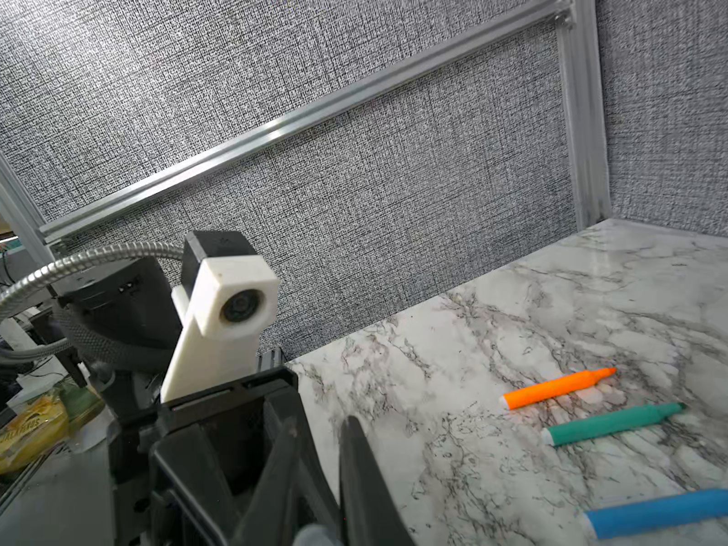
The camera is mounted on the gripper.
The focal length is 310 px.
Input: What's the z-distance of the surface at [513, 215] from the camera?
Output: About 0.705m.
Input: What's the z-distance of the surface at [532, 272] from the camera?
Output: About 0.590m.
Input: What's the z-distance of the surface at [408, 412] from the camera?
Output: About 0.412m.
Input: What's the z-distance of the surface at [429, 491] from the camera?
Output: About 0.322m.
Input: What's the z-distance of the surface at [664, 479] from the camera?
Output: About 0.284m.
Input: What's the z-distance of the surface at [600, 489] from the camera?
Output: About 0.289m.
